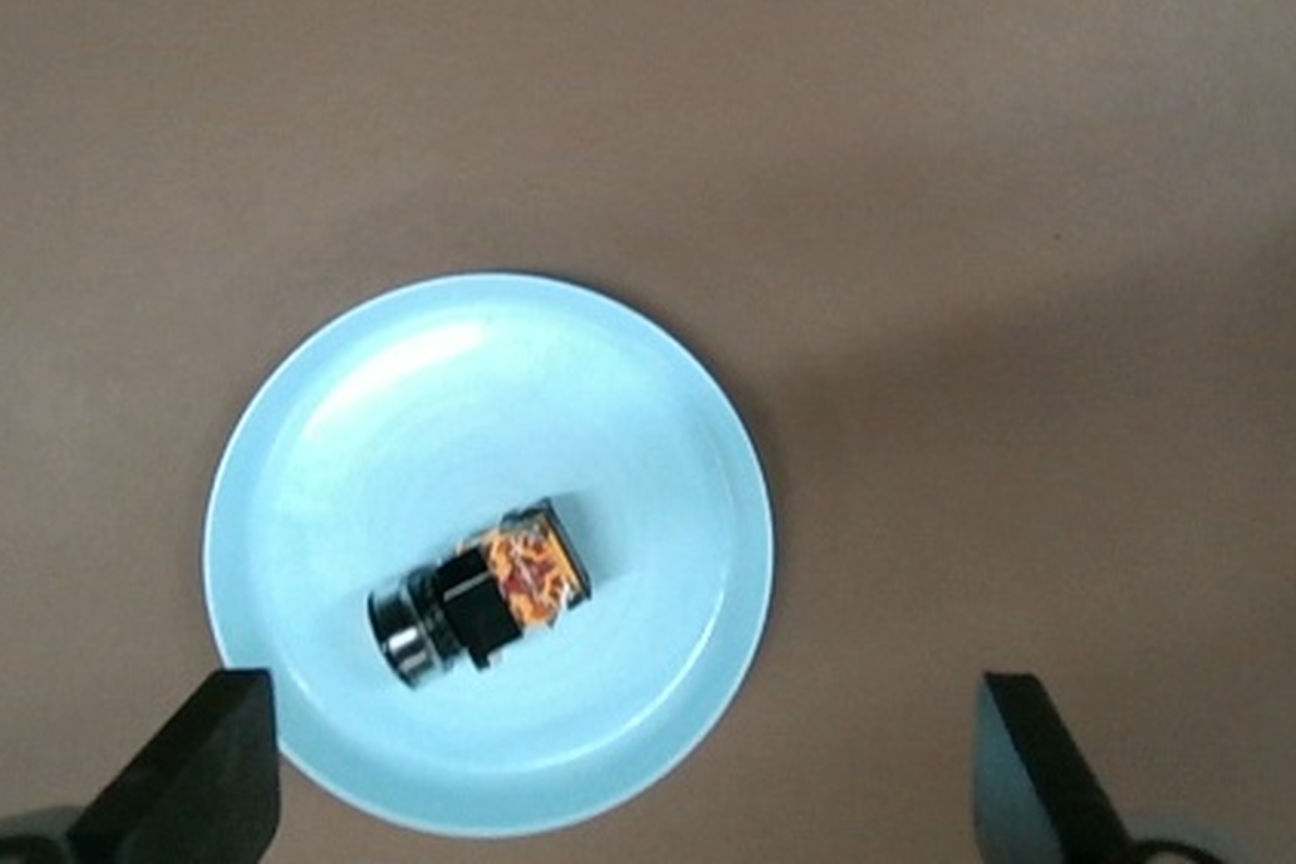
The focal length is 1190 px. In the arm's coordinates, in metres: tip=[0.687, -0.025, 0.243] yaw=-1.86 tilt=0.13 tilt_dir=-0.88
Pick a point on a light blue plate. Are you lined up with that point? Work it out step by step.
Light blue plate: pixel (458, 399)
Going straight down, the gripper lands at: (620, 490)
Error right in the image ≈ -0.054 m
Error up in the image ≈ 0.032 m
Image right, in the arm's axes = (cos(yaw), sin(yaw)) = (cos(-1.86), sin(-1.86)) = (-0.285, -0.958)
Image up, in the arm's axes = (-sin(yaw), cos(yaw)) = (0.958, -0.285)
Move = error right * image right + error up * image up = -0.054 * (-0.285, -0.958) + 0.032 * (0.958, -0.285) = (0.046, 0.043) m
Target = tip + move = (0.687, -0.025) + (0.046, 0.043) = (0.733, 0.018) m
Distance to move = sqrt(0.046^2 + 0.043^2) = 0.063 m
Lined up (within 0.02 m)? 0.063 >= 0.02, so no
